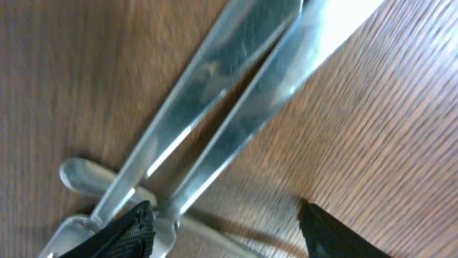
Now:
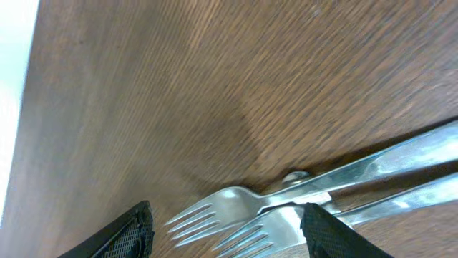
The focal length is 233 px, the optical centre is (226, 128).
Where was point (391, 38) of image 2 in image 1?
out of view
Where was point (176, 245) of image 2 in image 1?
out of view
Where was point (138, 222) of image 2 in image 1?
on the gripper
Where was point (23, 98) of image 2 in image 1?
out of view
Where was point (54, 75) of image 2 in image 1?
out of view
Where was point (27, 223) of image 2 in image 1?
out of view
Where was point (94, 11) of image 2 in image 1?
out of view
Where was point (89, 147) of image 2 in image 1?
out of view
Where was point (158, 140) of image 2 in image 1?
out of view
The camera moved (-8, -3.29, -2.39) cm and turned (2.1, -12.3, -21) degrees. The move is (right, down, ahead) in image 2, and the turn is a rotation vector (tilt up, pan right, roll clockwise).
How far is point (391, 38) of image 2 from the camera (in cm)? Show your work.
Same point in image 1: out of view, so can't triangulate
Depth by eye ~ 10.0 cm
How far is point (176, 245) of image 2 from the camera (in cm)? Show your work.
Same point in image 1: out of view, so can't triangulate
Depth by eye ~ 19.3 cm
